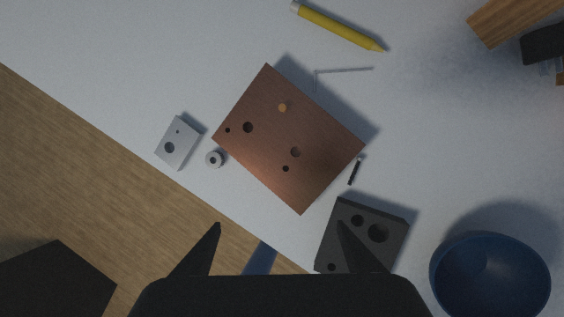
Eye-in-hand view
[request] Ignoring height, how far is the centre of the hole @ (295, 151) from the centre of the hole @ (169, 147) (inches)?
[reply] 7.6
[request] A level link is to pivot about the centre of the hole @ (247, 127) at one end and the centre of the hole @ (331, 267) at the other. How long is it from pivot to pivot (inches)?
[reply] 8.6
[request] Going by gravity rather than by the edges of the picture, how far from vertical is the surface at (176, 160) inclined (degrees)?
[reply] 89
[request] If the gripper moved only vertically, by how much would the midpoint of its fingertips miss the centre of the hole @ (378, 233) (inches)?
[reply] 4.7
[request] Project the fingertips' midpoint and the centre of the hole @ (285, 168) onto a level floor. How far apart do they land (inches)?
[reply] 1.0
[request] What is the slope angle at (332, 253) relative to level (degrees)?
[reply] 0
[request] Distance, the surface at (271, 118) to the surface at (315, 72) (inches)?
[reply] 3.3
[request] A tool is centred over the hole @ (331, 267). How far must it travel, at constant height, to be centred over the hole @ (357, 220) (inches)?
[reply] 2.9
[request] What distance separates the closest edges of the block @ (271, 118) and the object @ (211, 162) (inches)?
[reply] 0.7
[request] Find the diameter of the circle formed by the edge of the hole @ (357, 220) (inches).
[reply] 0.7
